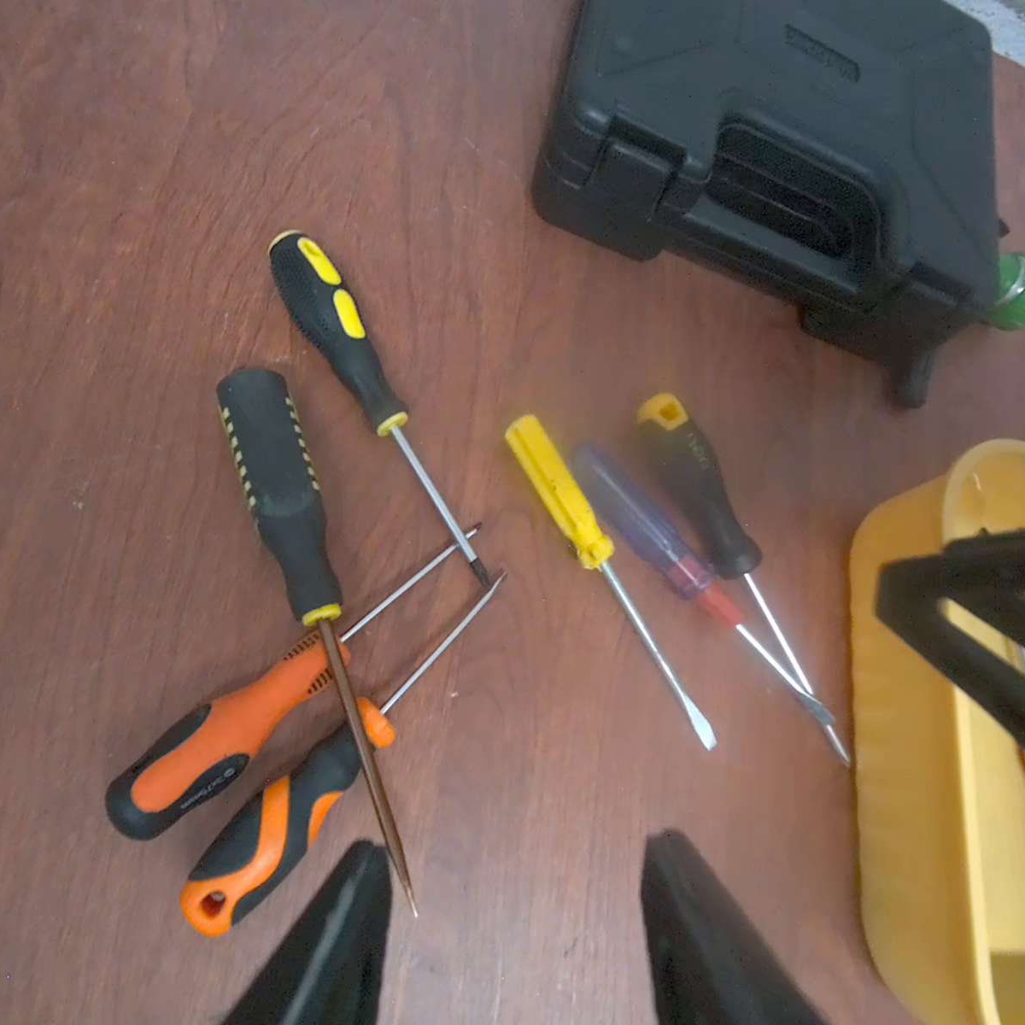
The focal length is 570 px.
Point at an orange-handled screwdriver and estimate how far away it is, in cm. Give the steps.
Pixel: (202, 752)
Opposite edges: (197, 706), (245, 766)
Apparent size = √((245 − 197)² + (766 − 706)²) = 77 px
Actual size ≈ 2.4 cm
Depth = focal length × actual size ÷ apparent size = 570 × 2.4 ÷ 77 = 17.8 cm
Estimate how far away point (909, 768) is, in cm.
23.3
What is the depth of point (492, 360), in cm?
26.9
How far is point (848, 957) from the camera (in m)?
0.252
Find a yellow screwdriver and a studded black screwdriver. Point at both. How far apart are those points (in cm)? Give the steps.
Yellow screwdriver: at (538, 457), depth ≈ 24.6 cm
Studded black screwdriver: at (259, 411), depth ≈ 21.0 cm
Offset in the image plane ≈ 10.3 cm
Depth offset = 24.6 − 21.0 = 3.6 cm
Straight-line distance = √(offset in the image plane² + depth offset²) = √(10.3² + 3.6²) = 10.9 cm
